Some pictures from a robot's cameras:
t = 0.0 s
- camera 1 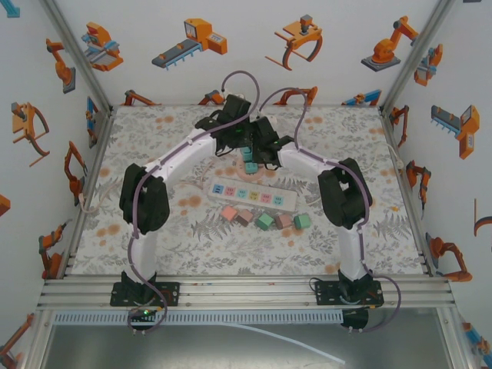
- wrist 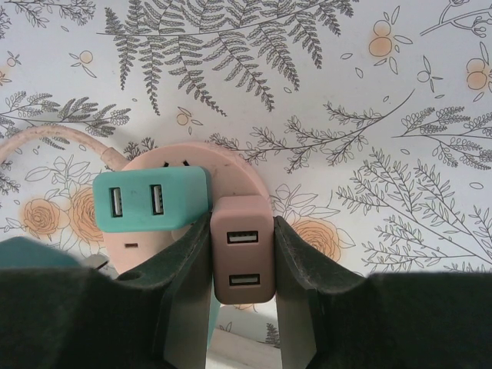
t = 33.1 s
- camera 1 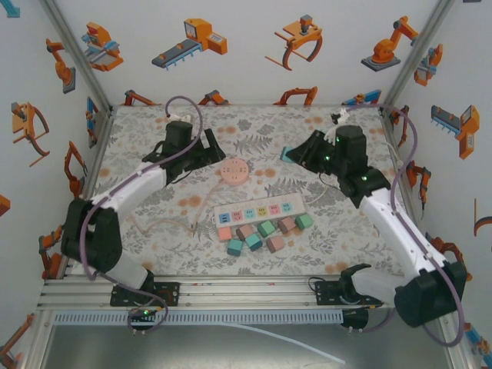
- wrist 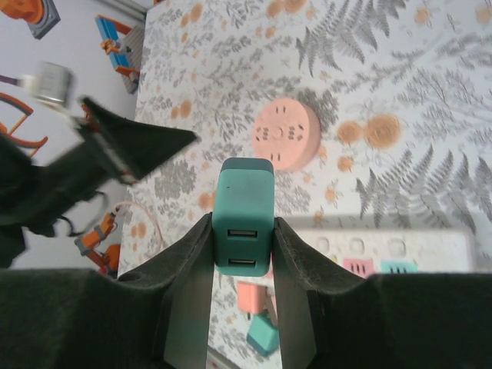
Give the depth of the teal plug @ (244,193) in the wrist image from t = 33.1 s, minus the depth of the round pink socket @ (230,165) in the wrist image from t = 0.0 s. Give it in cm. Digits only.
-3.2
